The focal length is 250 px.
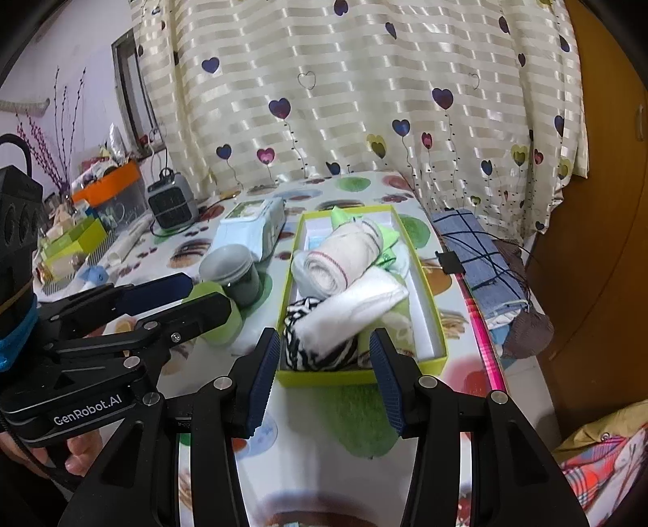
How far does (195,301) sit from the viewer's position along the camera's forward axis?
116mm

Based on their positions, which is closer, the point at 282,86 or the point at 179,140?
the point at 282,86

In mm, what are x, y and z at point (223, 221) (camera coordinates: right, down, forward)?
(-149, -77, 353)

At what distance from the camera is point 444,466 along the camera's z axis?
1.64 inches

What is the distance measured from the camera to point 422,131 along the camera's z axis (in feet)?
1.842

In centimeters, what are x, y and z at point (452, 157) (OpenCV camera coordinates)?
(38.2, -33.7, 60.6)

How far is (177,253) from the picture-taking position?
1.459ft

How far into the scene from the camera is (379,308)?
20.4 cm

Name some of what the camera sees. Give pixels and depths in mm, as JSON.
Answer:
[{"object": "white cloth", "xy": [357, 308], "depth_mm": 202}, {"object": "zebra-striped cloth", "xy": [297, 346], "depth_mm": 207}]

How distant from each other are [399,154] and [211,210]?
0.519m

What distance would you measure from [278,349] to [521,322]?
2.154ft

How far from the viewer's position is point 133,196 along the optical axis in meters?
0.695

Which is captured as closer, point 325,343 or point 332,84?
point 325,343

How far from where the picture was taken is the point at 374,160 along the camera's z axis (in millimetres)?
654

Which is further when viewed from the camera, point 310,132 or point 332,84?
point 310,132

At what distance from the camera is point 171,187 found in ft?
1.533

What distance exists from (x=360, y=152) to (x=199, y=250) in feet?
1.625

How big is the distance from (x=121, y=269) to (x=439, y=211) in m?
0.891
